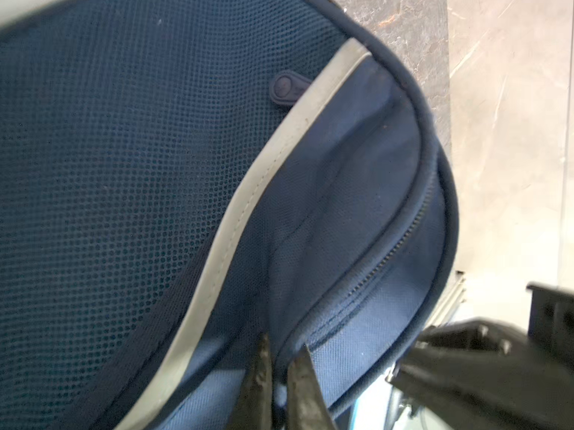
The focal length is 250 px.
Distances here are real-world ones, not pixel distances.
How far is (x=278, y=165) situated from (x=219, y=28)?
0.059m

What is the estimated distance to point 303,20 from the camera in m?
0.099

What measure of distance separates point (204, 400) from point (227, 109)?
4.27 inches

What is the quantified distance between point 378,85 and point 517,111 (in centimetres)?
67.6

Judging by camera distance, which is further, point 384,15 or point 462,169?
point 462,169

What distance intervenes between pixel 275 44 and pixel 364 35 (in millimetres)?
35

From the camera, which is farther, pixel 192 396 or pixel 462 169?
pixel 462 169

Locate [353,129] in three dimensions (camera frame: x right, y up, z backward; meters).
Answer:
(0.025, 0.030, -0.094)

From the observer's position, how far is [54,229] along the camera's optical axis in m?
0.090

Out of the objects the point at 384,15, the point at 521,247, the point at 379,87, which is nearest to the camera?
the point at 379,87

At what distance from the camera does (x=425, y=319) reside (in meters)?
0.115

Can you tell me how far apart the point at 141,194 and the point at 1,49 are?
62 millimetres

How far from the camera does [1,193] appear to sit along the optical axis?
8.5 cm

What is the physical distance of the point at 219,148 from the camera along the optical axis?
0.104m

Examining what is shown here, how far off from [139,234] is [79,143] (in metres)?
0.037

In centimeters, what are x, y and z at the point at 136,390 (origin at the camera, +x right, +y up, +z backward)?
(-5.7, -6.1, -9.6)

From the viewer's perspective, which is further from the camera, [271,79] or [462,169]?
[462,169]

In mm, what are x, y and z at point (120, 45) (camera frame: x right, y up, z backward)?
(-63, 60, -92)

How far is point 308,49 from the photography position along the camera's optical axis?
0.099 meters

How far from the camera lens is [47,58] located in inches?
3.34

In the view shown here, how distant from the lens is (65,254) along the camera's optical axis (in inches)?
3.61

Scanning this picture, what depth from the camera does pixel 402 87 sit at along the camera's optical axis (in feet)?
0.301

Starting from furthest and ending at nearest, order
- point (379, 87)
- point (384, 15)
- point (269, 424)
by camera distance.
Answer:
point (384, 15) > point (379, 87) > point (269, 424)
